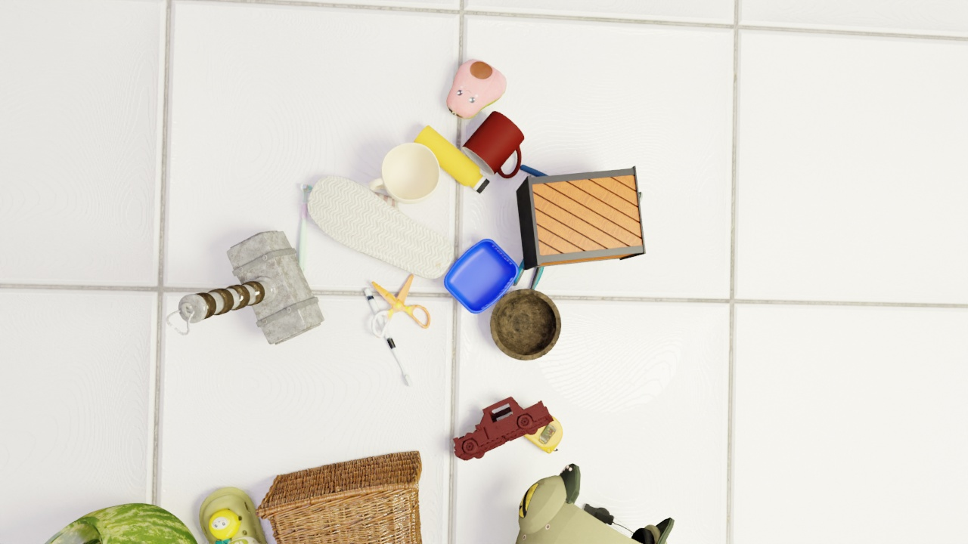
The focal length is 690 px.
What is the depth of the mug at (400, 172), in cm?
116.0
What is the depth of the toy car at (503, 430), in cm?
117.6
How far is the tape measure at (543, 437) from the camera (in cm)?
120.9
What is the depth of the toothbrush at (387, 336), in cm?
119.6
